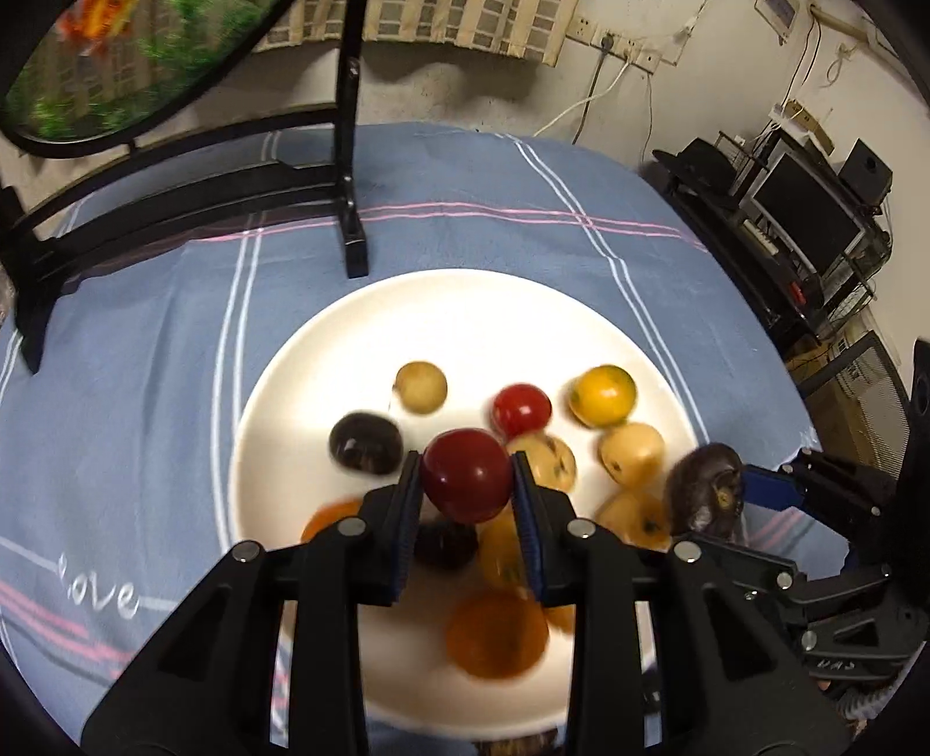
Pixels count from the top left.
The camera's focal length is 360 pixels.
- Looking at the picture, what's the actual width of the red fruit at 466,476? (Unit: inches) Answer in JSON.
- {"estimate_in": 1.1}
- Guess how far the small yellow fruit at 602,397 is from the lens. (Unit: inches) Answer in JSON.
- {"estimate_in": 7.4}
- distance from the red fruit at 466,476 to the white plate at 492,332? (Unit: inches) Answer in JSON.
- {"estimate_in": 5.2}
- How far does the red fruit at 466,476 lie from the point of view of this shot? (Unit: inches) Answer in JSON.
- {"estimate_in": 4.1}
